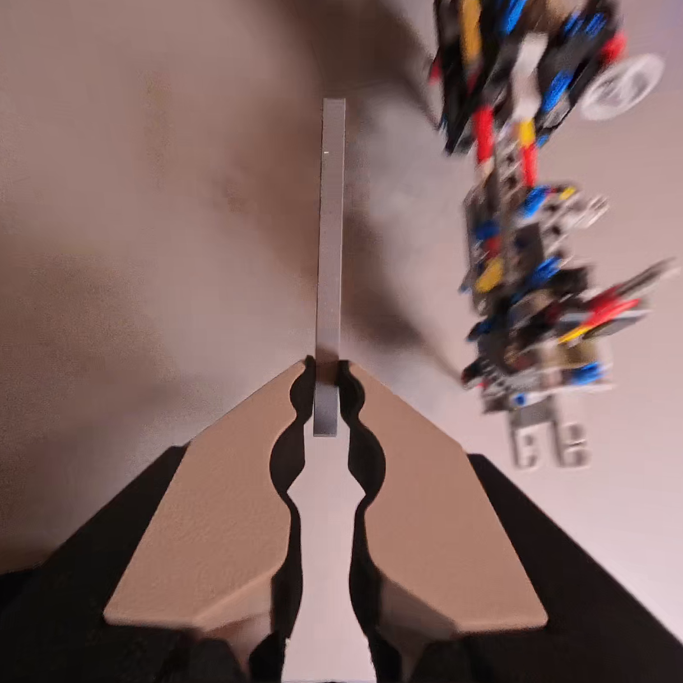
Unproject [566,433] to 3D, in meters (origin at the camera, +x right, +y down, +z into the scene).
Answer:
(0.070, 0.030, 0.140)

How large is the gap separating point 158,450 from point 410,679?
0.159 meters

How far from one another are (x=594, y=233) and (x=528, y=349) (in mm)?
180

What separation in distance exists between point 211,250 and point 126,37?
0.112 metres

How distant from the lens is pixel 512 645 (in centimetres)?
5.6

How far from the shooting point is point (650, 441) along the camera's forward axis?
0.255m

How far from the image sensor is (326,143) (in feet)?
0.541

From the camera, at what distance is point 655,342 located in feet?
0.905

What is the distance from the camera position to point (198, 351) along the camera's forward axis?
20.2 cm

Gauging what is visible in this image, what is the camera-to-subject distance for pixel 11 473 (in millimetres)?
168

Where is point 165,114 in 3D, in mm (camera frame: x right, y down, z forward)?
(-85, -105, 232)

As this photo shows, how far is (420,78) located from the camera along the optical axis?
28.2 cm

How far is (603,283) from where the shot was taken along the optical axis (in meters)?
0.277

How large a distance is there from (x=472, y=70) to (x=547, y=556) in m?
0.190

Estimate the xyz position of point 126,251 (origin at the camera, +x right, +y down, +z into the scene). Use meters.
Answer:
(-0.096, -0.038, 0.207)

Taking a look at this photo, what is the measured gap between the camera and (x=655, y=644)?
0.185ft
